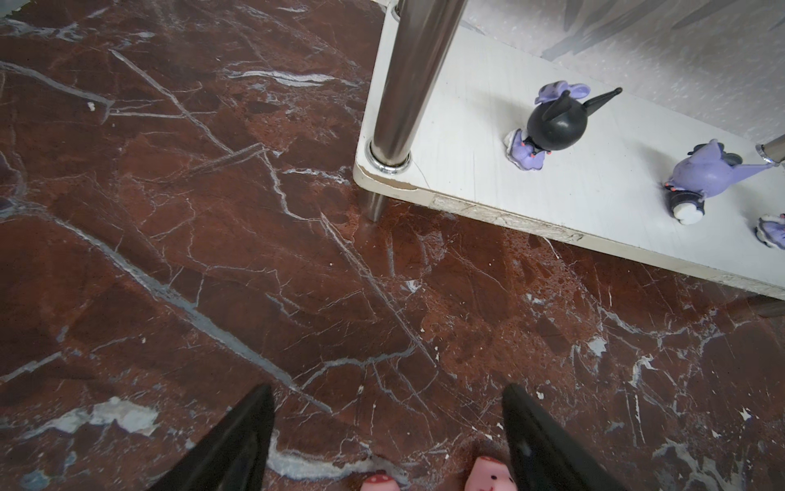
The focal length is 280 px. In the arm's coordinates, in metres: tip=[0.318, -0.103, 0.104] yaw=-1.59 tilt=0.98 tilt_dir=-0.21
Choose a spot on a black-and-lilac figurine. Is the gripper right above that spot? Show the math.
Black-and-lilac figurine: at (557, 123)
Where the gripper would land: (349, 399)
Error right in the picture ≈ 0.107 m
Error up in the picture ≈ 0.145 m
Picture right, in the arm's axes = (cos(yaw), sin(yaw)) = (cos(-1.59), sin(-1.59)) = (-0.019, -1.000)
Picture up, in the arm's axes = (-sin(yaw), cos(yaw)) = (1.000, -0.019)
Move = error right · picture right + error up · picture up = 0.107 · (-0.019, -1.000) + 0.145 · (1.000, -0.019) = (0.143, -0.110) m
Target = tip + move = (0.318, -0.103) + (0.143, -0.110) = (0.461, -0.213) m
Length of the move = √(0.143² + (-0.110)²) = 0.180 m
Lined up (within 0.02 m)? 0.180 ≥ 0.02, so no
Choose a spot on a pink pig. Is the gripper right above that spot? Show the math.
Pink pig: at (483, 473)
Where the gripper would land: (349, 399)
Error right in the picture ≈ 0.081 m
Error up in the picture ≈ -0.036 m
Picture right, in the arm's axes = (cos(yaw), sin(yaw)) = (cos(-1.59), sin(-1.59)) = (-0.019, -1.000)
Picture up, in the arm's axes = (-sin(yaw), cos(yaw)) = (1.000, -0.019)
Move = error right · picture right + error up · picture up = 0.081 · (-0.019, -1.000) + (-0.036) · (1.000, -0.019) = (-0.038, -0.080) m
Target = tip + move = (0.318, -0.103) + (-0.038, -0.080) = (0.280, -0.183) m
Length of the move = √((-0.038)² + (-0.080)²) = 0.089 m
Lined up (within 0.02 m)? 0.089 ≥ 0.02, so no
